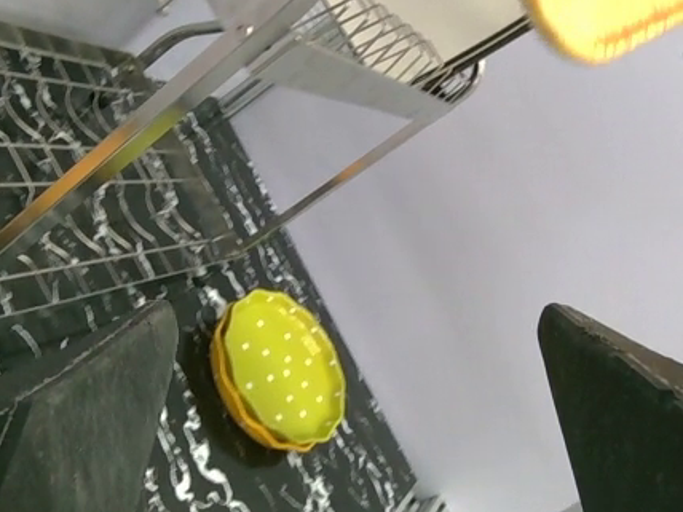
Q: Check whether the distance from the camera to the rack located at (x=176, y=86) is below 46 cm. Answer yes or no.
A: yes
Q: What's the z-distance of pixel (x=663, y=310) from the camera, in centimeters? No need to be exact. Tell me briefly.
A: That's 83 cm.
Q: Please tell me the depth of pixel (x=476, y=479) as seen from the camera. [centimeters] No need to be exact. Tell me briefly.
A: Around 95 cm.
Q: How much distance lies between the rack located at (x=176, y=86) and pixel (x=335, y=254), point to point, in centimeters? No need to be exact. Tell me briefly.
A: Best guess: 73 cm.
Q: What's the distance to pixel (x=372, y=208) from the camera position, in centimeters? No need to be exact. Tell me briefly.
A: Looks like 98 cm.
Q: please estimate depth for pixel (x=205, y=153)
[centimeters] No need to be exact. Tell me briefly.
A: That's 93 cm.
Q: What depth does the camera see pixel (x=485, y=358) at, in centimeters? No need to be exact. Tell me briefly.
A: Close to 93 cm.
